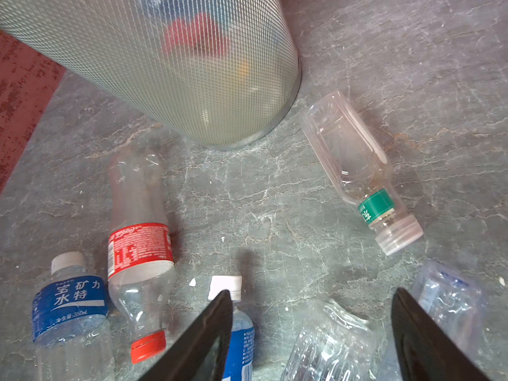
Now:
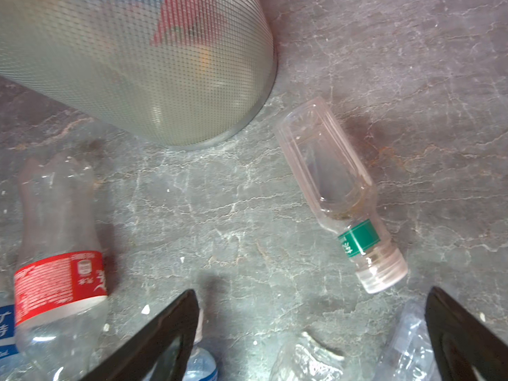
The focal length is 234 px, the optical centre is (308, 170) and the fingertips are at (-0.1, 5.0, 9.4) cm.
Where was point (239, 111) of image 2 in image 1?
[270, 113]
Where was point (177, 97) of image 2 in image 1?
[220, 103]
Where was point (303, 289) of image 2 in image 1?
[329, 260]
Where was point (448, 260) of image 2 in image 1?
[465, 230]
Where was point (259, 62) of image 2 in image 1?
[286, 70]
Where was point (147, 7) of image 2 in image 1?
[200, 29]
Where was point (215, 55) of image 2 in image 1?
[250, 65]
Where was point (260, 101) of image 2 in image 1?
[287, 103]
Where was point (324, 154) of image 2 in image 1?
[344, 137]
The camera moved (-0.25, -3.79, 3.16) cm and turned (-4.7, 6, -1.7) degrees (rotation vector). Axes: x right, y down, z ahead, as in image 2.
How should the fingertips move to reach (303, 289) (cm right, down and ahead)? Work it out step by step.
In image 1: (329, 260)
Lens distortion: small
Corrected for the turn = (329, 260) rotated by (4.7, -6, 1.7) degrees = (302, 239)
Disparity in y = 239 - 289 = -50 px
Pixels from centre = 239 - 170 = 69 px
Depth = (focal length * move down - pixels from centre * move ahead) / disparity = (234 * (-3.79) - 69 * 3.16) / (-50) = (-886.86 - 218.04) / (-50) = -1104.9 / (-50) = 22.1 cm
Right of the camera: about -0.5 cm
Down from the camera: about 10.5 cm
Offset = (right, down, depth) - fingertips = (-0.5, 10.5, 22.1) - (-0.1, 5.0, 9.4) = (-0.4, 5.5, 12.7) cm
Between the fingers? no
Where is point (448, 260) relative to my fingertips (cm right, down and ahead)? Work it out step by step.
In image 1: (465, 230)
Lens distortion: small
Corrected for the turn = (465, 230) rotated by (4.7, -6, 1.7) degrees = (428, 211)
Disparity in y = 211 - 260 = -49 px
Pixels from centre = 211 - 170 = 41 px
Depth = (focal length * move down - pixels from centre * move ahead) / disparity = (234 * (-3.79) - 41 * 3.16) / (-49) = (-886.86 - 129.56) / (-49) = -1016.42 / (-49) = 20.7 cm
Right of the camera: about 12.4 cm
Down from the camera: about 7.5 cm
Offset = (right, down, depth) - fingertips = (12.4, 7.5, 20.7) - (-0.1, 5.0, 9.4) = (12.5, 2.5, 11.3) cm
Between the fingers? no
